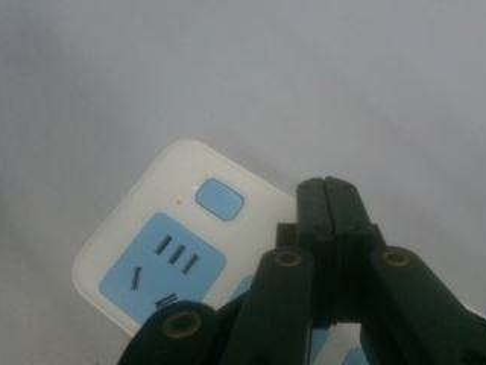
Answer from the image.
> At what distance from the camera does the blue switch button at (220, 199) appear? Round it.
around 13 cm
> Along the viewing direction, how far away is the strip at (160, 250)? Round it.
around 12 cm
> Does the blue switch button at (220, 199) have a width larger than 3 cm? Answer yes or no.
no
